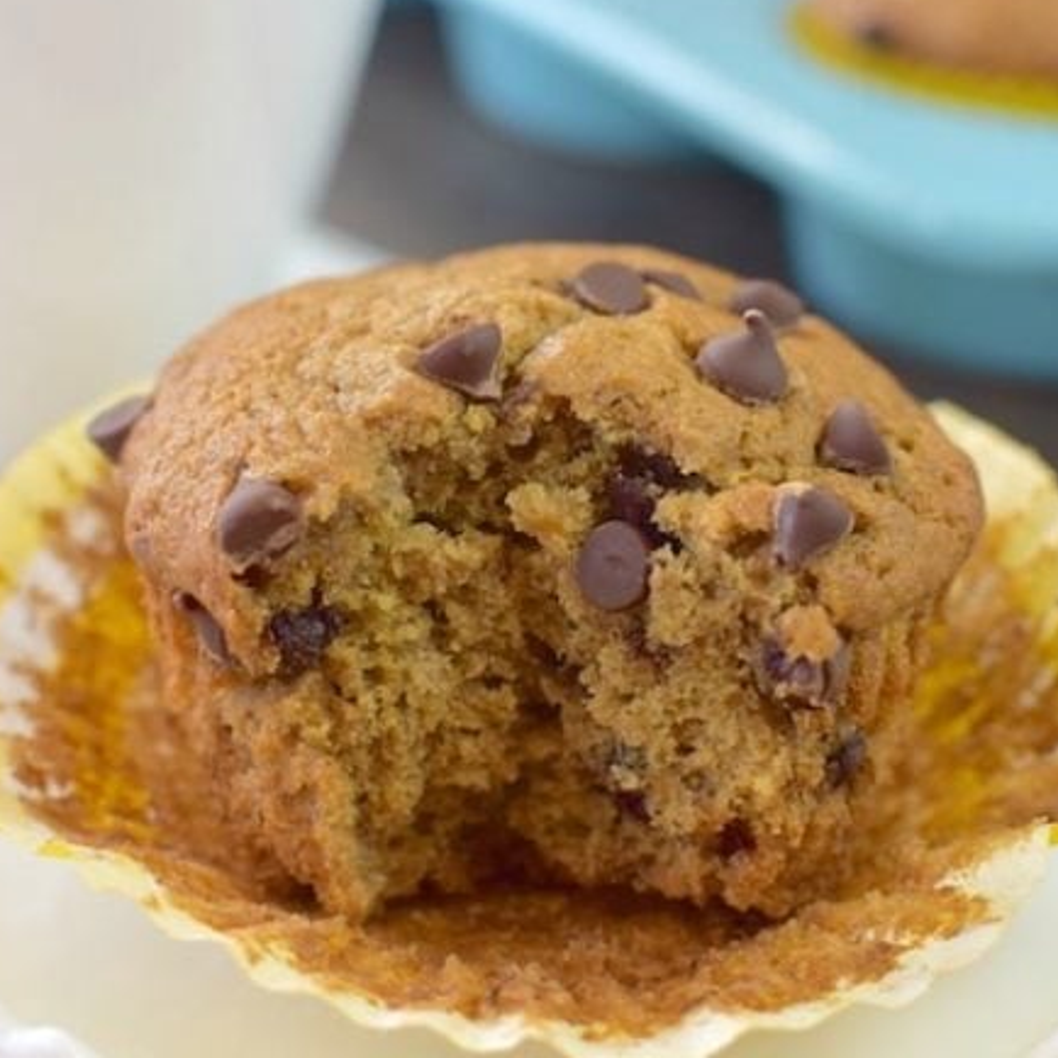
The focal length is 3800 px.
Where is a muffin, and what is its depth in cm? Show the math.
Location: (539, 576)
Edges: (130, 547), (942, 591)
Span in the image = sqrt((942 - 130)^2 + (591 - 547)^2) = 813 px
True span: about 6.6 cm
Depth = focal length * true span / span in the image = 3800 * 6.6 / 813 = 30.8 cm
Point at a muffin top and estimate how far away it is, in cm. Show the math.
Location: (571, 354)
Edges: (162, 391), (966, 464)
Span in the image = sqrt((966 - 162)^2 + (464 - 391)^2) = 807 px
True span: about 6.7 cm
Depth = focal length * true span / span in the image = 3800 * 6.7 / 807 = 31.5 cm
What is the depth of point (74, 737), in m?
0.334
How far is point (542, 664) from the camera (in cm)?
31.7
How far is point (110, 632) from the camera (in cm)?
34.9
